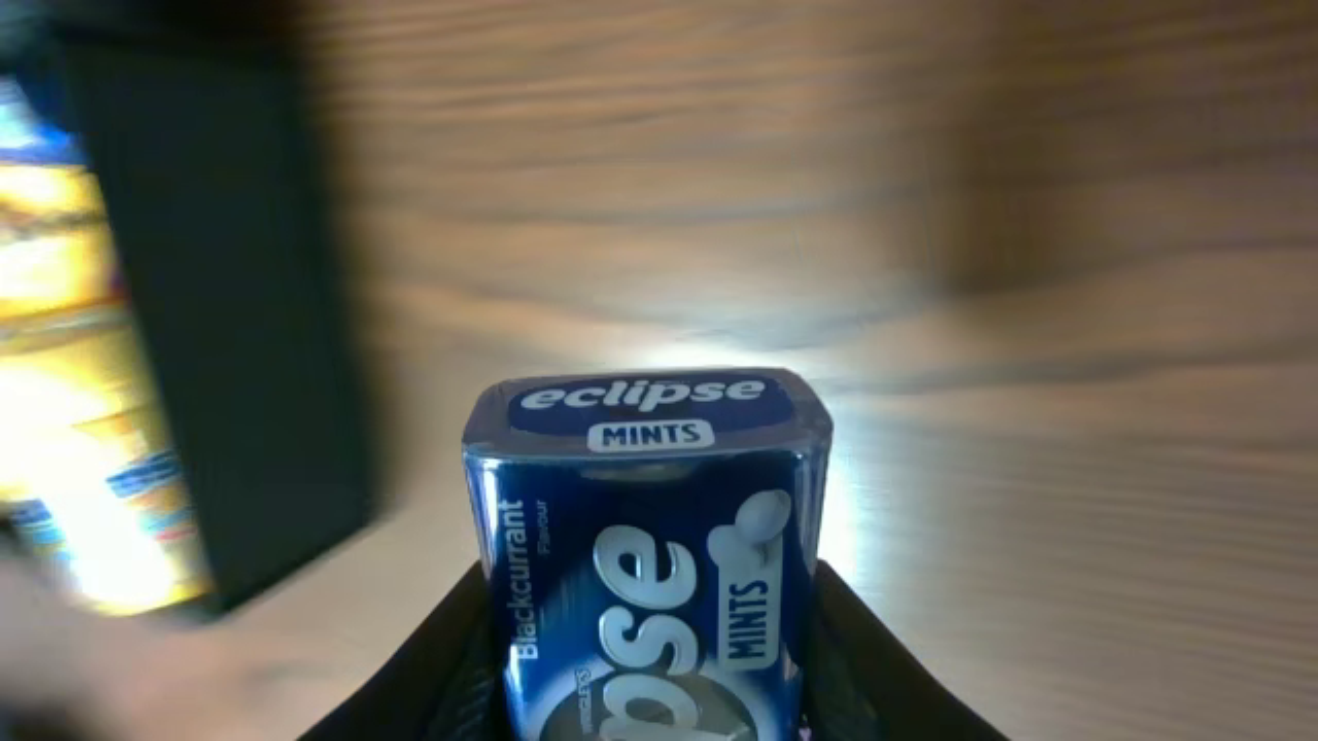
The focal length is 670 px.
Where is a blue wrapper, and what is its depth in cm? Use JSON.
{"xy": [647, 472], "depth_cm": 6.8}
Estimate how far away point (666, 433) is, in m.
0.07
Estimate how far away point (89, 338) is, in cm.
19.3
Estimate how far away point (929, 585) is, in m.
0.19
